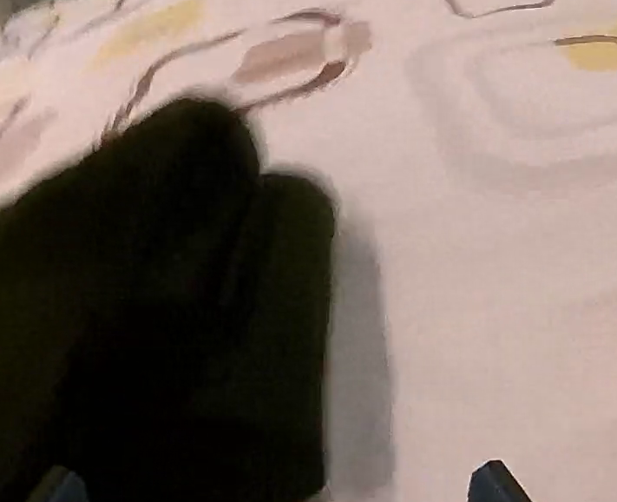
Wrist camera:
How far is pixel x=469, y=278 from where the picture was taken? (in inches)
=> 9.5 inches.
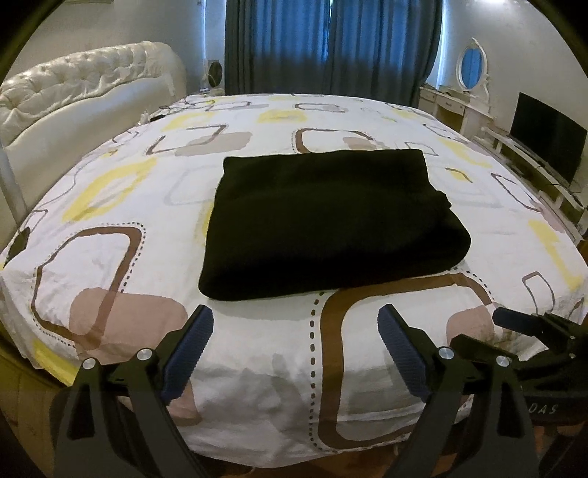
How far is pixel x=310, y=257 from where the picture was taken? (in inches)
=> 7.9 inches.
